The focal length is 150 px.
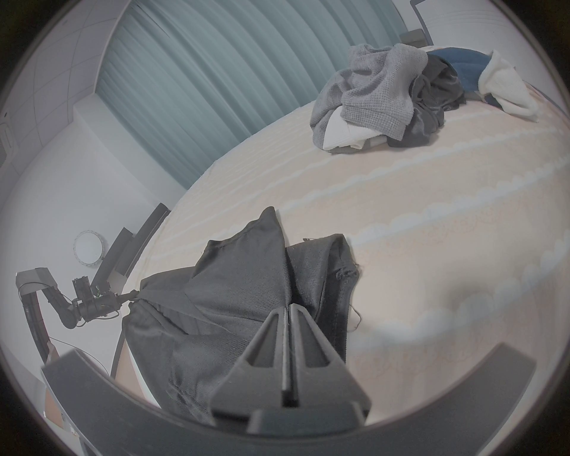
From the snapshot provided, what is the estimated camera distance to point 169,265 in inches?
13.53

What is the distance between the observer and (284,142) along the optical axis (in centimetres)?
42.5

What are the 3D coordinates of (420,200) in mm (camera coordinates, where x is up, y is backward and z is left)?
(24, -107, -120)

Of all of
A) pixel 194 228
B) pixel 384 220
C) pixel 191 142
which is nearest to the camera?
pixel 384 220

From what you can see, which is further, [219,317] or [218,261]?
[218,261]

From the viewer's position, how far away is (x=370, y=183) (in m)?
0.152

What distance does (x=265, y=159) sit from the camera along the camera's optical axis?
1.335 ft

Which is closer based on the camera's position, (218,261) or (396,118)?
(396,118)

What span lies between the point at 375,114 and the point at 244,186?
0.298 metres

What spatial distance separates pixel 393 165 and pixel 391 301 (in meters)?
0.147

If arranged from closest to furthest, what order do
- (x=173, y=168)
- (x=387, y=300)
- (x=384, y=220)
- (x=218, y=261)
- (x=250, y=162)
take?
1. (x=387, y=300)
2. (x=384, y=220)
3. (x=218, y=261)
4. (x=250, y=162)
5. (x=173, y=168)

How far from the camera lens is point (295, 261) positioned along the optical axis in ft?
0.420

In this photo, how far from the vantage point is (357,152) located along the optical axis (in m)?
0.201

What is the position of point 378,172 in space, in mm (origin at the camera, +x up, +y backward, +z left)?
(63, -155, -109)

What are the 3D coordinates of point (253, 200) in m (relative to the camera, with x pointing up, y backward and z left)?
(0.051, -0.279, 0.058)

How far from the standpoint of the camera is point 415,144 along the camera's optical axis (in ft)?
0.462

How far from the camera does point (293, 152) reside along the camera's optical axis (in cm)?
32.8

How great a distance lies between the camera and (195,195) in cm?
73.5

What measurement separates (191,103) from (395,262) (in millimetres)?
2037

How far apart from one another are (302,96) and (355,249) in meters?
1.478

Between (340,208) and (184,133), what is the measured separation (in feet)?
7.104

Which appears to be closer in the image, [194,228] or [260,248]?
[260,248]

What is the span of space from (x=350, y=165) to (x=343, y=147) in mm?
45
